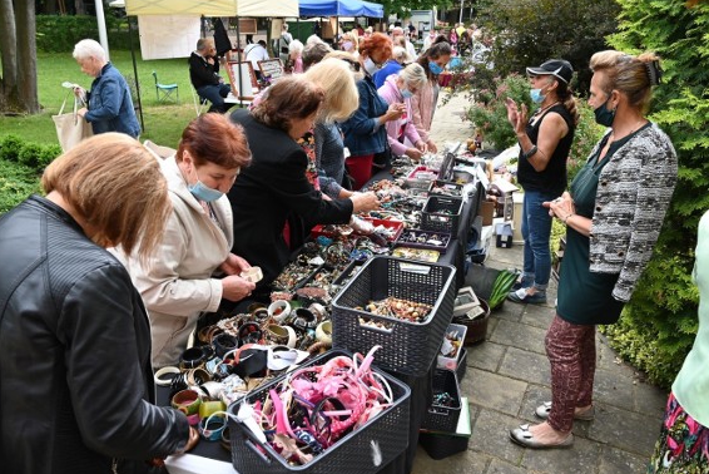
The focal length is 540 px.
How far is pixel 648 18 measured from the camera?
3230mm

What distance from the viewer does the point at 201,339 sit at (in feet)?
7.72

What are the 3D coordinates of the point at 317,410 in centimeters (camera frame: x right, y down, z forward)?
(-11, 50, 158)

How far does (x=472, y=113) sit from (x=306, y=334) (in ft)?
21.5

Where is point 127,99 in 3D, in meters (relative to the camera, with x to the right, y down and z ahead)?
(-2.53, -1.53, 5.98)

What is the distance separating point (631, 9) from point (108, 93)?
4.85 meters

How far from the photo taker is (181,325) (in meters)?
2.27

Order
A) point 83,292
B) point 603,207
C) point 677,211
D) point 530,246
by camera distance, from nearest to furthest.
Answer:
1. point 83,292
2. point 603,207
3. point 677,211
4. point 530,246

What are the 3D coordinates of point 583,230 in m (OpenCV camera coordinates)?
(1.10, -0.03, 2.65)

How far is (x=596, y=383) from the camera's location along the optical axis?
3661mm

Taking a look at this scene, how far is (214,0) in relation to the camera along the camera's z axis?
8.35 metres

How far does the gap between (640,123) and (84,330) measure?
7.79ft

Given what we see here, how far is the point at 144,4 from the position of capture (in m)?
8.59

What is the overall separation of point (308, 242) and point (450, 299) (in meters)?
1.35

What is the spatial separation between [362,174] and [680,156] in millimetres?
2463

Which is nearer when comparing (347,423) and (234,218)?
(347,423)

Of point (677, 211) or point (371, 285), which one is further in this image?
point (677, 211)

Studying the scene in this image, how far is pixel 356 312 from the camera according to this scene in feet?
6.34

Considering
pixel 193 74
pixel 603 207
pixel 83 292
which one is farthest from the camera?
pixel 193 74

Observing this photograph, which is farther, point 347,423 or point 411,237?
point 411,237

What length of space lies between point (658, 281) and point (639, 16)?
1615 mm

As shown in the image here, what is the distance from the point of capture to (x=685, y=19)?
2.98 m

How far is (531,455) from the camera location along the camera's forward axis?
2989 mm
